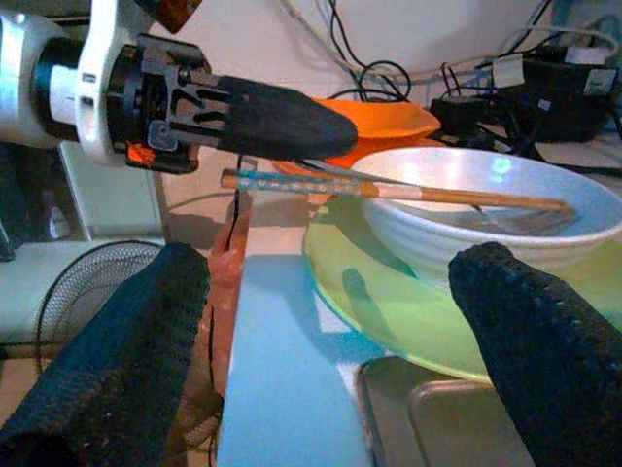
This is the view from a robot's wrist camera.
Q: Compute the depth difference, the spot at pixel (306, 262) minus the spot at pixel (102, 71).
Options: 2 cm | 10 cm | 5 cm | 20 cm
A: 10 cm
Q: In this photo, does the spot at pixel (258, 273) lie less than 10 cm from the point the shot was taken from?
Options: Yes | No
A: No
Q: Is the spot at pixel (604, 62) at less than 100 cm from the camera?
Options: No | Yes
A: Yes
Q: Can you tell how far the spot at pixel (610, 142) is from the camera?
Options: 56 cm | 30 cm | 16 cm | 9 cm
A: 56 cm
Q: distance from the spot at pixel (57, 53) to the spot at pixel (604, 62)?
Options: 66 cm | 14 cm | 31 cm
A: 66 cm
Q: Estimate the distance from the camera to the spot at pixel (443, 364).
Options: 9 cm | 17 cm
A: 17 cm
